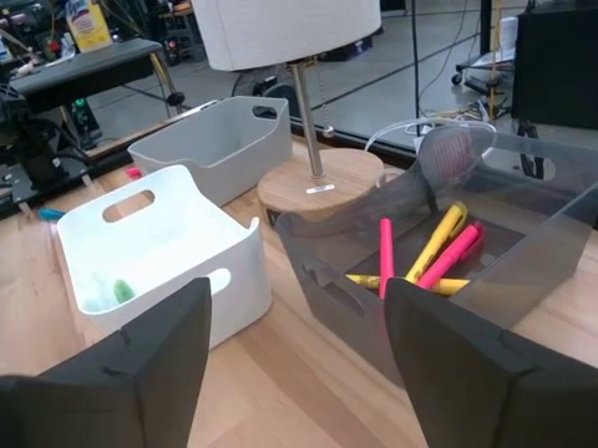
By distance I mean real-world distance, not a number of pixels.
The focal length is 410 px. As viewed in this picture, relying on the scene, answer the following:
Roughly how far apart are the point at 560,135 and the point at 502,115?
40.2cm

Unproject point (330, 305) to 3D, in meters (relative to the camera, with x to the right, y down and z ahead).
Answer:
(0.021, 0.056, 0.277)

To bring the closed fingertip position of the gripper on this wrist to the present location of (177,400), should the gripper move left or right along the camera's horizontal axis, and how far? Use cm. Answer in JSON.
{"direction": "left", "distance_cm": 2.3}

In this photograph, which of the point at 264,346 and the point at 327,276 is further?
the point at 264,346

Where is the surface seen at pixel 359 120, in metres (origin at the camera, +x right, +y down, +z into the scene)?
(0.449, -0.787, 3.102)

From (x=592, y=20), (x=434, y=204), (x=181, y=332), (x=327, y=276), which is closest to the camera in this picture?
(x=181, y=332)

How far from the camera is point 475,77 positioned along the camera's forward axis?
2.807 meters

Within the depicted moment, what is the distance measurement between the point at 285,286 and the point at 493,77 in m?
2.643

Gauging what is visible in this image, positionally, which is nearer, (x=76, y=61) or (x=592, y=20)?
(x=76, y=61)

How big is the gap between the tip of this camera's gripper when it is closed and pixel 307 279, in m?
0.181

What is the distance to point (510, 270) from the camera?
0.241m

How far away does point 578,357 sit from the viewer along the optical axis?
25.5cm

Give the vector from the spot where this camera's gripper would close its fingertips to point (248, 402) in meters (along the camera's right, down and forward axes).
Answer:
(-0.035, 0.101, 0.158)

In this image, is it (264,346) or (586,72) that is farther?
(586,72)

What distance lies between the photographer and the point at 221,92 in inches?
147.98

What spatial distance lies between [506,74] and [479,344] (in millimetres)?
2887

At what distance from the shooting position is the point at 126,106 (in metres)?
4.223

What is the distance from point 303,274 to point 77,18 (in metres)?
1.337

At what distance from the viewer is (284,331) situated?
0.313 meters

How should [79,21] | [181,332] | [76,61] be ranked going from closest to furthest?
[181,332] < [76,61] < [79,21]

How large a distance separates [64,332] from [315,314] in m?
0.241

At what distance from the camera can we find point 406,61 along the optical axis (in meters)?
4.063

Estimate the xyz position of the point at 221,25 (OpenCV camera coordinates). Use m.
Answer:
(-0.062, -0.158, 0.315)

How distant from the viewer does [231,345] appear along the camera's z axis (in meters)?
0.311

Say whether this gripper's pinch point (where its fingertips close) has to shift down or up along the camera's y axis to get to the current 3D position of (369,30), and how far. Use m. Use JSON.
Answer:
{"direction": "up", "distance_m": 0.174}

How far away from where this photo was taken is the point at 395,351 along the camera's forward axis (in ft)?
0.329

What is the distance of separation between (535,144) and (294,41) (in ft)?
0.633
